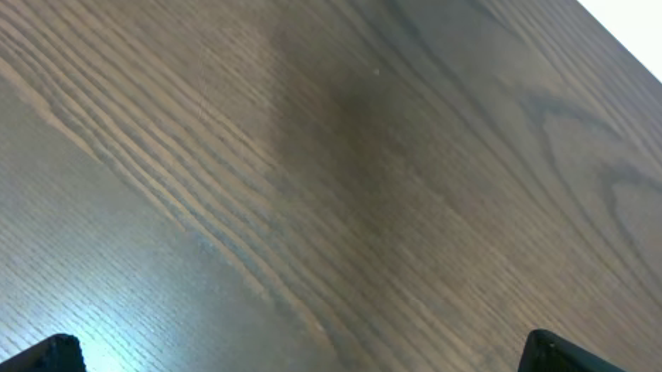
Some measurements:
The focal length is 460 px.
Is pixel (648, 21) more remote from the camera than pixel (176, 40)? yes
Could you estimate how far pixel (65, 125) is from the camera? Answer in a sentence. The camera is 29.9 centimetres from pixel (65, 125).
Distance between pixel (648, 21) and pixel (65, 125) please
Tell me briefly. Around 45.1 centimetres, point to point.
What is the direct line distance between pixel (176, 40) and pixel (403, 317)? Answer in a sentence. It comes to 26.3 centimetres.
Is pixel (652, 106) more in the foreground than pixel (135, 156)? no
